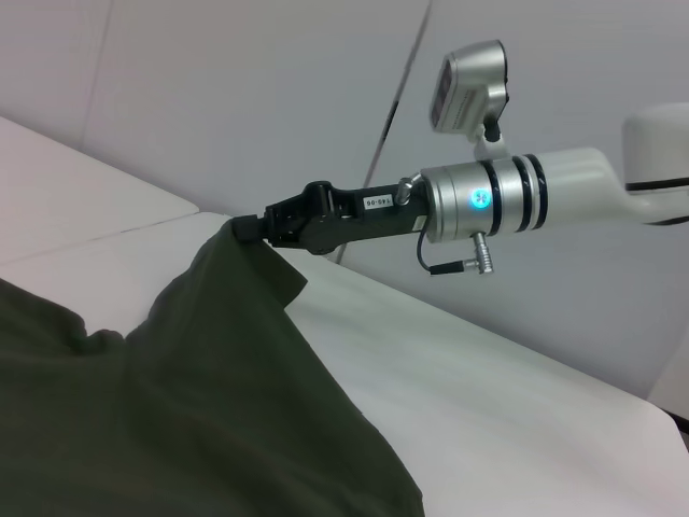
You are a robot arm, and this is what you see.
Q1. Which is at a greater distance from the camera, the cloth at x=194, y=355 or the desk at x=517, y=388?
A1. the desk

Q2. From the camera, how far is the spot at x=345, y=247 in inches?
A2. 31.6 inches

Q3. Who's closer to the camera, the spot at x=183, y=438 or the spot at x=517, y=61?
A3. the spot at x=183, y=438

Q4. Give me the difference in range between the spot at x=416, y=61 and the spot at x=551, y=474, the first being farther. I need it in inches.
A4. 8.7 inches

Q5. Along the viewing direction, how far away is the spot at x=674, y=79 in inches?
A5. 25.8 inches

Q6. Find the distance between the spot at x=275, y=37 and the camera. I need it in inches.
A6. 30.1 inches

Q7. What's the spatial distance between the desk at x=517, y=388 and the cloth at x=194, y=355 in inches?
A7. 13.2 inches

